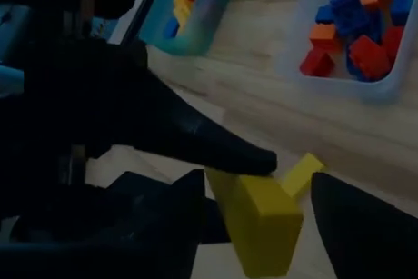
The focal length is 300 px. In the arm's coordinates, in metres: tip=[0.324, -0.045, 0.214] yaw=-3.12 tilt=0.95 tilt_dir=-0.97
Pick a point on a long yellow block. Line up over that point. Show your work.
Long yellow block: at (257, 218)
Spot straight below the gripper: (263, 181)
Gap right in the image ~ 0.005 m, ignoring height (the point only appears left of the landing spot because of the viewpoint)
Gap up in the image ~ -0.014 m
Image right, in the arm's axes = (cos(yaw), sin(yaw)) = (cos(-3.12), sin(-3.12)) = (-1.000, -0.022)
Image up, in the arm's axes = (-sin(yaw), cos(yaw)) = (0.022, -1.000)
Move = gap right * image right + gap up * image up = 0.005 * (-1.000, -0.022) + (-0.014) * (0.022, -1.000) = (-0.005, 0.014) m
Target = tip + move = (0.324, -0.045) + (-0.005, 0.014) = (0.319, -0.031) m
Distance to move = sqrt((-0.005)**2 + 0.014**2) = 0.015 m
Lined up before the move (within 0.02 m)? 0.015 < 0.02, so yes
